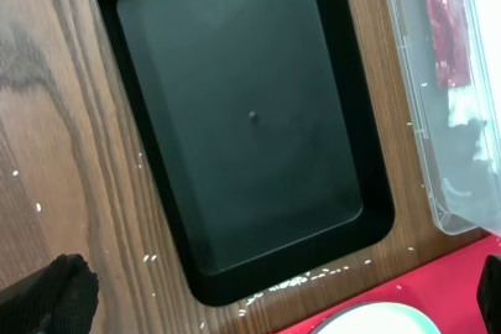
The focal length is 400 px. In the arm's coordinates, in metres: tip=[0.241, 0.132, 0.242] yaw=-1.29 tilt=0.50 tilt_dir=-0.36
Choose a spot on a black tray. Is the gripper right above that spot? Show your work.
Black tray: pixel (228, 20)
Going straight down, the gripper lands at: (191, 156)
Gap right in the image ≈ 0.031 m
Gap up in the image ≈ 0.116 m
Image right, in the arm's axes = (cos(yaw), sin(yaw)) = (cos(-1.29), sin(-1.29)) = (0.277, -0.961)
Image up, in the arm's axes = (-sin(yaw), cos(yaw)) = (0.961, 0.277)
Move = gap right × image right + gap up × image up = 0.031 × (0.277, -0.961) + 0.116 × (0.961, 0.277) = (0.120, 0.002) m
Goal = tip + move = (0.241, 0.132) + (0.120, 0.002) = (0.361, 0.134) m
Length of the move = √(0.120² + 0.002²) = 0.120 m
Lined up (within 0.02 m)? 0.120 ≥ 0.02, so no
